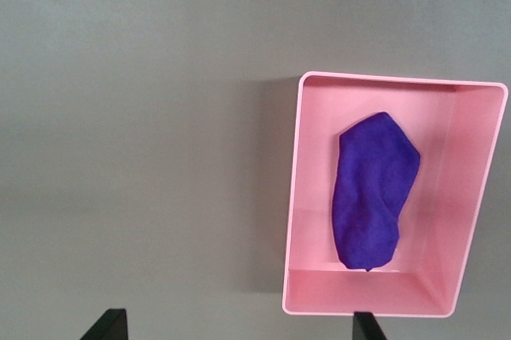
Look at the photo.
> How long is the purple cloth, as best you can tell in centimetres?
Looks like 23.2 centimeters.
> Quick one: is the purple cloth under 4 centimeters wide? True or false?
false
> What's the distance to the purple cloth from the camera position in centimetres?
It's about 53.5 centimeters away.
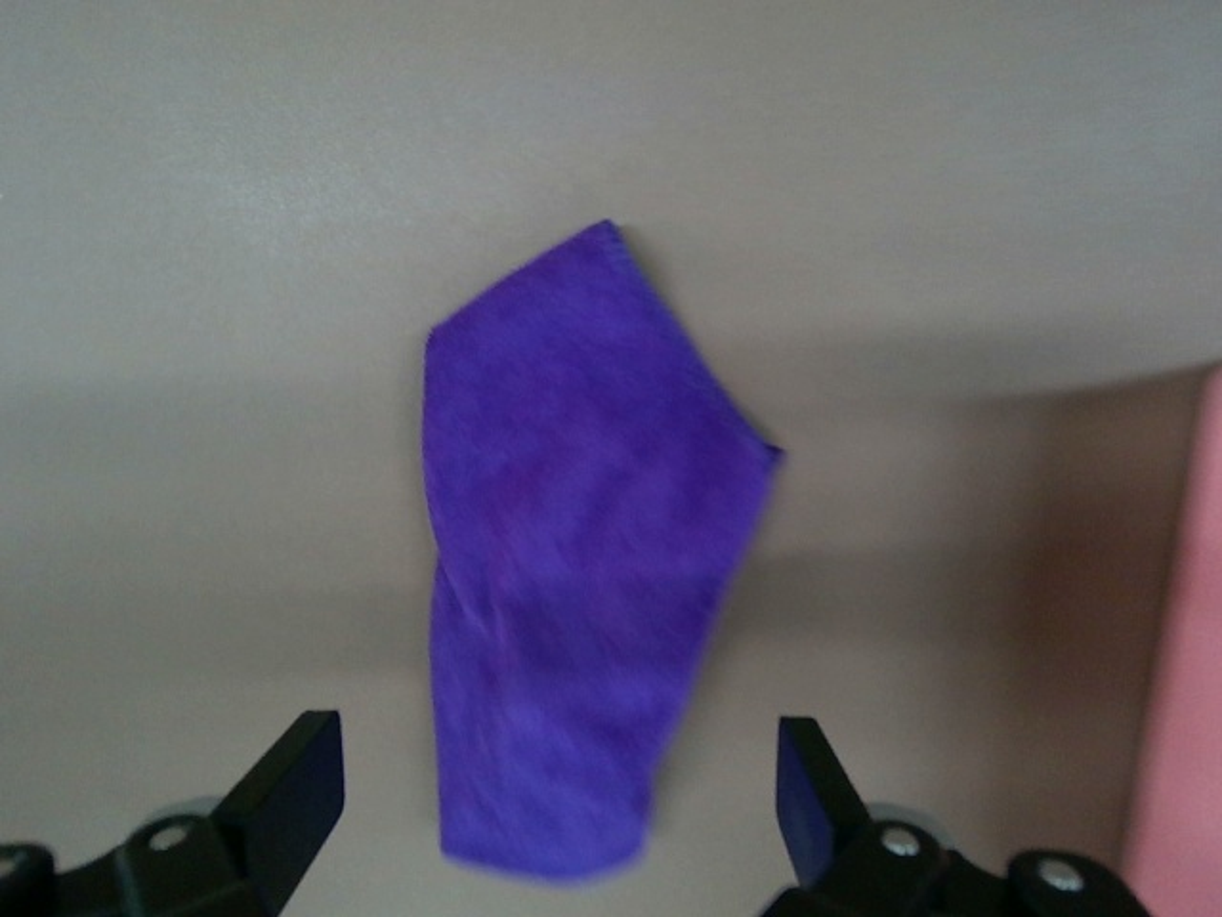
> What's the distance to the purple cloth from the camera position in centimetres?
It's about 24.8 centimeters away.
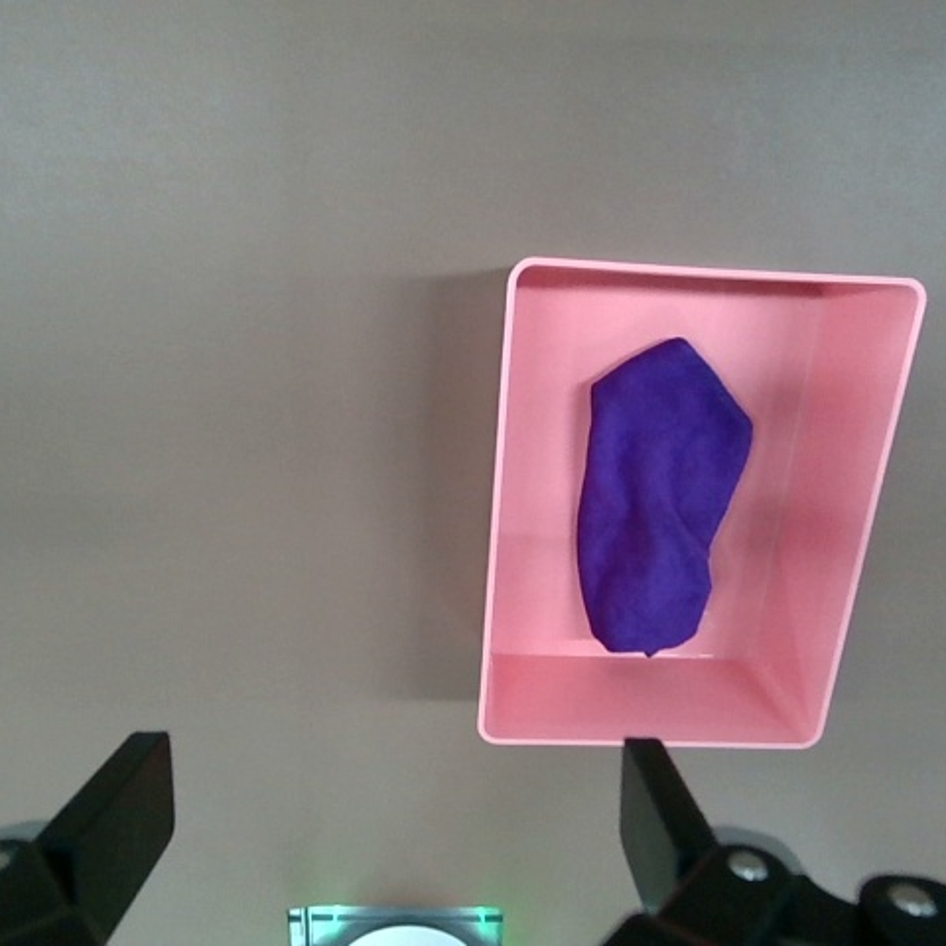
> What's the distance to the purple cloth from the camera position in centimetres?
It's about 53.5 centimeters away.
